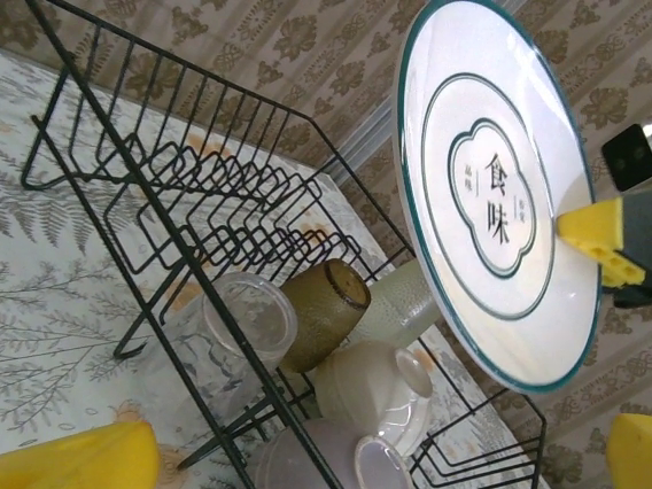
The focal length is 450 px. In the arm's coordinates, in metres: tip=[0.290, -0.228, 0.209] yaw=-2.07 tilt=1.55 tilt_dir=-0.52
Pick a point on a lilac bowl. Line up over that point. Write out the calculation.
Lilac bowl: pixel (310, 482)
Going straight down, the gripper lands: below the picture
Offset right in the picture ≈ 0.069 m
Offset up in the picture ≈ 0.096 m
Picture right, in the arm's axes = (cos(yaw), sin(yaw)) = (cos(-2.07), sin(-2.07)) = (-0.479, -0.878)
Picture up, in the arm's axes = (-sin(yaw), cos(yaw)) = (0.878, -0.479)
Move = offset right · picture right + offset up · picture up = 0.069 · (-0.479, -0.878) + 0.096 · (0.878, -0.479) = (0.051, -0.107) m
Goal = tip + move = (0.290, -0.228) + (0.051, -0.107) = (0.341, -0.335) m
Length of the move = √(0.051² + (-0.107)²) = 0.119 m
Lined up already (within 0.02 m)? 0.119 ≥ 0.02, so no
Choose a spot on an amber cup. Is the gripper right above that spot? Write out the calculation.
Amber cup: pixel (321, 310)
Going straight down, the gripper lands: below the picture
Offset right in the picture ≈ 0.043 m
Offset up in the picture ≈ 0.220 m
Picture right, in the arm's axes = (cos(yaw), sin(yaw)) = (cos(-2.07), sin(-2.07)) = (-0.479, -0.878)
Picture up, in the arm's axes = (-sin(yaw), cos(yaw)) = (0.878, -0.479)
Move = offset right · picture right + offset up · picture up = 0.043 · (-0.479, -0.878) + 0.220 · (0.878, -0.479) = (0.173, -0.143) m
Goal = tip + move = (0.290, -0.228) + (0.173, -0.143) = (0.463, -0.371) m
Length of the move = √(0.173² + (-0.143)²) = 0.224 m
Lined up (within 0.02 m)? 0.224 ≥ 0.02, so no
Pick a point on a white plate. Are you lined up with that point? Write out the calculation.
White plate: pixel (494, 195)
Going straight down, the gripper lands: below the picture
Offset right in the picture ≈ 0.046 m
Offset up in the picture ≈ 0.165 m
Picture right, in the arm's axes = (cos(yaw), sin(yaw)) = (cos(-2.07), sin(-2.07)) = (-0.479, -0.878)
Picture up, in the arm's axes = (-sin(yaw), cos(yaw)) = (0.878, -0.479)
Move = offset right · picture right + offset up · picture up = 0.046 · (-0.479, -0.878) + 0.165 · (0.878, -0.479) = (0.123, -0.119) m
Goal = tip + move = (0.290, -0.228) + (0.123, -0.119) = (0.413, -0.347) m
Length of the move = √(0.123² + (-0.119)²) = 0.171 m
Lined up (within 0.02 m)? 0.171 ≥ 0.02, so no
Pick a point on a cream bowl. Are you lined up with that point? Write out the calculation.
Cream bowl: pixel (367, 385)
Going straight down, the gripper lands: below the picture
Offset right in the picture ≈ 0.109 m
Offset up in the picture ≈ 0.204 m
Picture right, in the arm's axes = (cos(yaw), sin(yaw)) = (cos(-2.07), sin(-2.07)) = (-0.479, -0.878)
Picture up, in the arm's axes = (-sin(yaw), cos(yaw)) = (0.878, -0.479)
Move = offset right · picture right + offset up · picture up = 0.109 · (-0.479, -0.878) + 0.204 · (0.878, -0.479) = (0.127, -0.193) m
Goal = tip + move = (0.290, -0.228) + (0.127, -0.193) = (0.417, -0.421) m
Length of the move = √(0.127² + (-0.193)²) = 0.231 m
Lined up (within 0.02 m)? 0.231 ≥ 0.02, so no
